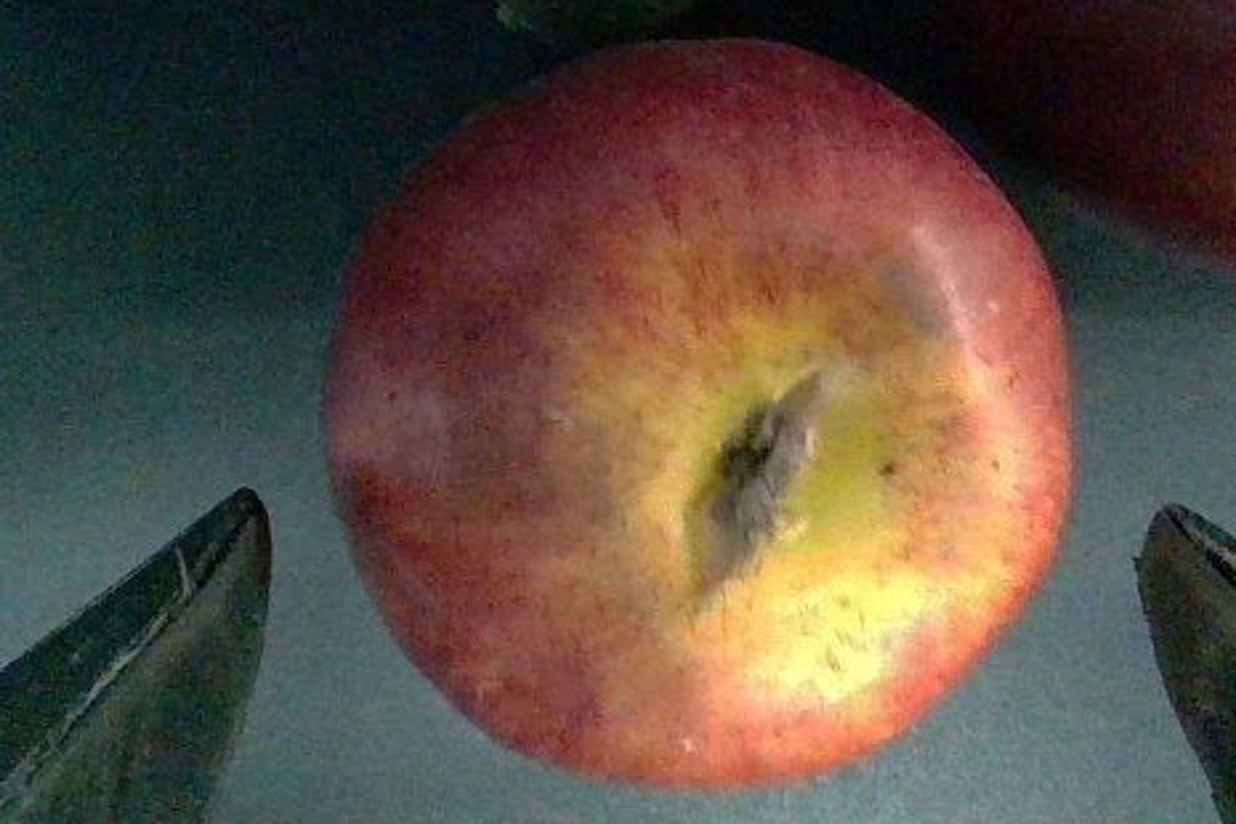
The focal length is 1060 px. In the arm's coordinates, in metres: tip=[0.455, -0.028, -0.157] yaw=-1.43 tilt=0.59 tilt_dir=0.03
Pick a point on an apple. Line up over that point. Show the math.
Apple: pixel (697, 408)
Where the gripper would land: (700, 537)
Gap right in the image ≈ -0.004 m
Gap up in the image ≈ 0.014 m
Image right, in the arm's axes = (cos(yaw), sin(yaw)) = (cos(-1.43), sin(-1.43)) = (0.140, -0.990)
Image up, in the arm's axes = (-sin(yaw), cos(yaw)) = (0.990, 0.140)
Move = gap right × image right + gap up × image up = -0.004 × (0.140, -0.990) + 0.014 × (0.990, 0.140) = (0.013, 0.006) m
Goal = tip + move = (0.455, -0.028) + (0.013, 0.006) = (0.468, -0.022) m
Distance to move = √(0.013² + 0.006²) = 0.014 m
Already lined up (within 0.02 m)? 0.014 < 0.02, so yes
